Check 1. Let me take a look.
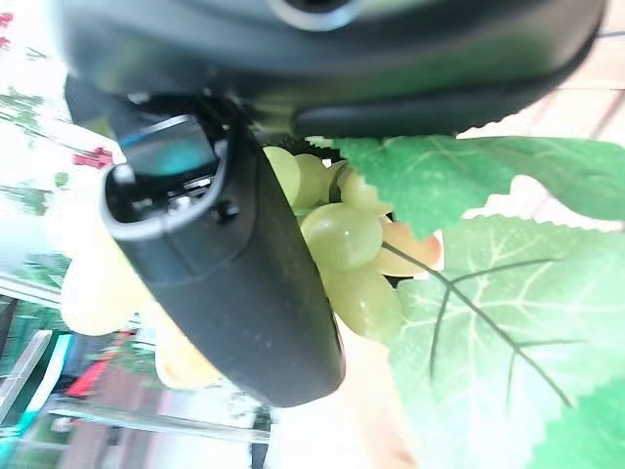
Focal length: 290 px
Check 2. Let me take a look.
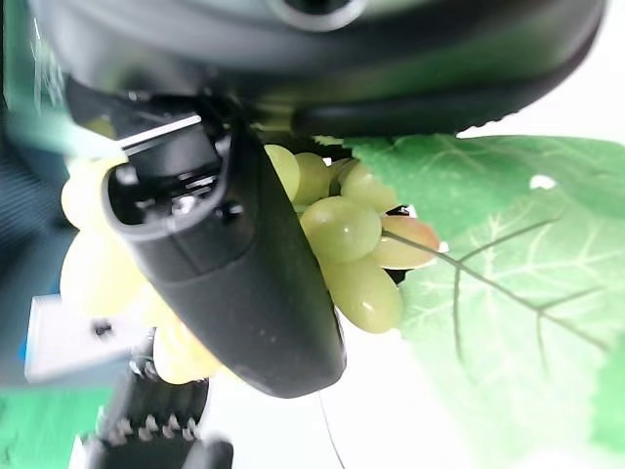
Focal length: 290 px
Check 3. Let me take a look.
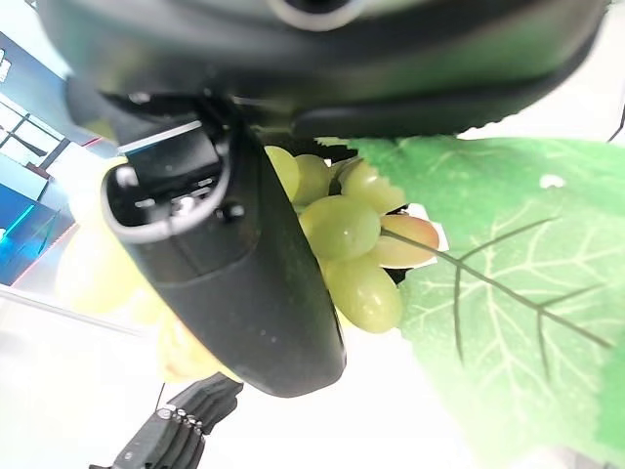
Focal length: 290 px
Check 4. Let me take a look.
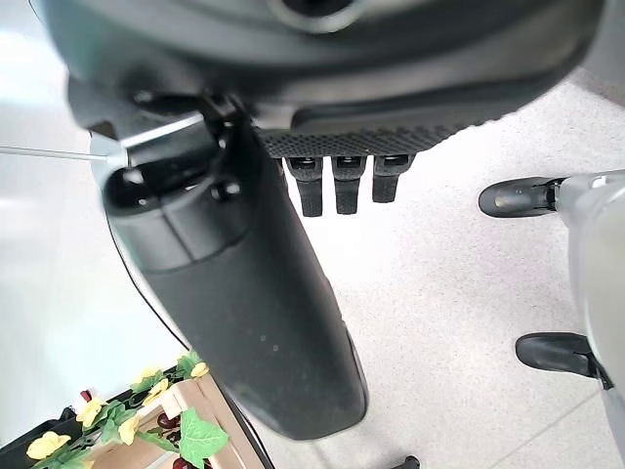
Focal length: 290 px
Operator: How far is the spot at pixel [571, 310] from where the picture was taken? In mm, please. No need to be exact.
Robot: Approximately 530 mm.
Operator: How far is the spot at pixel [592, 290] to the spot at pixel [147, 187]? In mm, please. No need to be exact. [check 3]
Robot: My estimate is 105 mm.
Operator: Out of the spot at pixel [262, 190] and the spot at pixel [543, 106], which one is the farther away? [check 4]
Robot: The spot at pixel [543, 106] is further.
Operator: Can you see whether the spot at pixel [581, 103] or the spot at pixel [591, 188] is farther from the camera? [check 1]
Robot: The farther one is the spot at pixel [581, 103].
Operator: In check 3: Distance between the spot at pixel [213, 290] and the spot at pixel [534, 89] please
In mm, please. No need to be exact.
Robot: Somewhere around 75 mm.
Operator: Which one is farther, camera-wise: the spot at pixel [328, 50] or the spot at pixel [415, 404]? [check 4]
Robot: The spot at pixel [415, 404], I'd say.
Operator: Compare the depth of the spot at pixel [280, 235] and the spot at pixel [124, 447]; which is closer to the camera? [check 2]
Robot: It looks like the spot at pixel [280, 235] is nearer.
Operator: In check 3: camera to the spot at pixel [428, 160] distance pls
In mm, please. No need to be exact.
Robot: Somewhere near 84 mm.
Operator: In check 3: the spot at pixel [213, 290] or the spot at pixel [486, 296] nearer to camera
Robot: The spot at pixel [213, 290], it seems.
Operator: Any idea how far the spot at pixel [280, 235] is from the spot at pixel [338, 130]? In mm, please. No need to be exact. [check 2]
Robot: Around 26 mm, point to point.
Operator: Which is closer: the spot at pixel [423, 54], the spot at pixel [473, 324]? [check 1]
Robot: That's the spot at pixel [423, 54].
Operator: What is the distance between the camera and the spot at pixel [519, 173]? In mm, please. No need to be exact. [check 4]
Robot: Depth: 539 mm.
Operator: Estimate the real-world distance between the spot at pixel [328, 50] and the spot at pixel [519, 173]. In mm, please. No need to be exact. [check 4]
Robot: About 631 mm apart.
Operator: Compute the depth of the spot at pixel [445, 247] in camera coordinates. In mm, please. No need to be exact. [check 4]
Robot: About 607 mm.
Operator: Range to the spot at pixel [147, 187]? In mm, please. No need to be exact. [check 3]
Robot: It's 57 mm away.
